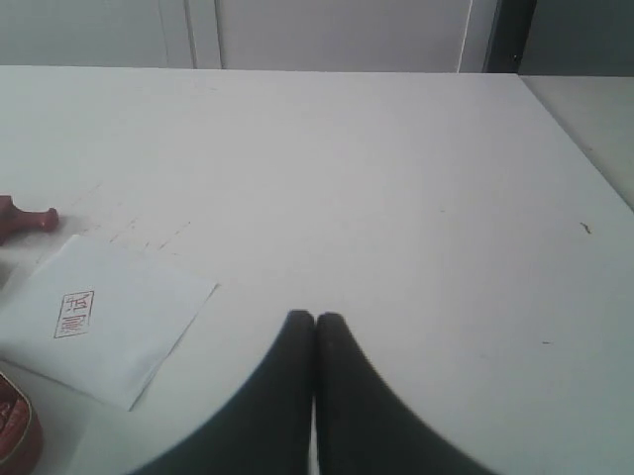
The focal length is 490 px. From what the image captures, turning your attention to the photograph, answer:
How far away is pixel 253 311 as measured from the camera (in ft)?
1.097

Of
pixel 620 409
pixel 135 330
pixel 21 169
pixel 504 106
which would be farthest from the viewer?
pixel 504 106

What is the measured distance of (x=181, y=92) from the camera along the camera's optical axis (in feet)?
2.085

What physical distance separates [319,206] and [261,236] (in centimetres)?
6.3

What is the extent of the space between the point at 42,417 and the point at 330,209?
0.253 m

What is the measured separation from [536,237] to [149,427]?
30.8 centimetres

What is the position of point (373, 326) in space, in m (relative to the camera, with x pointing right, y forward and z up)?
(0.039, 0.322, -0.073)

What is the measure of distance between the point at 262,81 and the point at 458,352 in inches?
18.65

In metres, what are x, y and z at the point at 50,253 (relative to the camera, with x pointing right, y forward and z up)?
(-0.208, 0.387, -0.030)

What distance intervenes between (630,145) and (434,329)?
35.5 cm

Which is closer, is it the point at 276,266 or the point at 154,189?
the point at 276,266

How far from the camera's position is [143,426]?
0.271 metres

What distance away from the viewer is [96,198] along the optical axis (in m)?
0.446

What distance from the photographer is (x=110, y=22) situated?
838 millimetres

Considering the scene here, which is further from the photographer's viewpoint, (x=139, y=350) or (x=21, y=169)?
(x=21, y=169)

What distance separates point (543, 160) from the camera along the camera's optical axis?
48.3 cm

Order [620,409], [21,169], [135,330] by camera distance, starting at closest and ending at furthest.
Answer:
[620,409] < [135,330] < [21,169]

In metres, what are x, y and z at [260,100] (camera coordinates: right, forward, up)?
(-0.069, 0.614, 0.144)

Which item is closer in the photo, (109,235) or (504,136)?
(109,235)

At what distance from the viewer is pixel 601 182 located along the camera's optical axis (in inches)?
17.71

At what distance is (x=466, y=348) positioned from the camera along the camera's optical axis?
1.004 ft

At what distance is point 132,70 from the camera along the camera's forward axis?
702 mm

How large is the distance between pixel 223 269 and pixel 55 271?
12.6 centimetres
